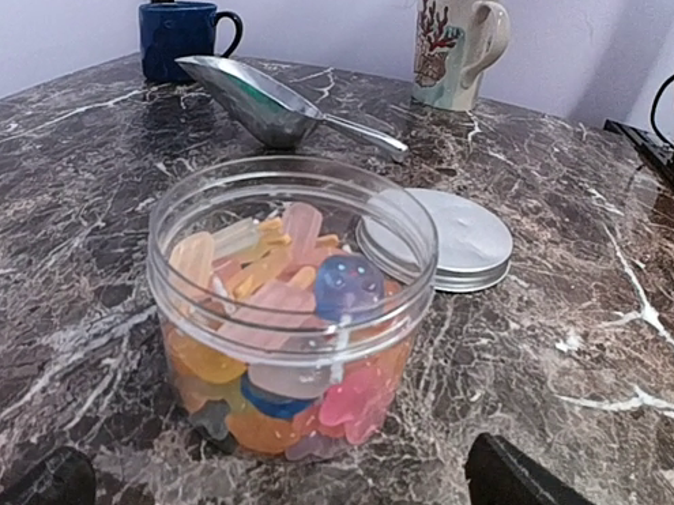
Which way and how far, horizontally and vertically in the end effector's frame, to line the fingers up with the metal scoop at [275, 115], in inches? left: 0.1, then up: 1.2
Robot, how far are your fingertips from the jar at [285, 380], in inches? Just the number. 0.9
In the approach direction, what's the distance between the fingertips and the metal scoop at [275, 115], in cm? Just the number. 25.1
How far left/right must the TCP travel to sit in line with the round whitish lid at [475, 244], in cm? right: 9.9
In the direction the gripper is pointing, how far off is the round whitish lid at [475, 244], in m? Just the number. 0.135
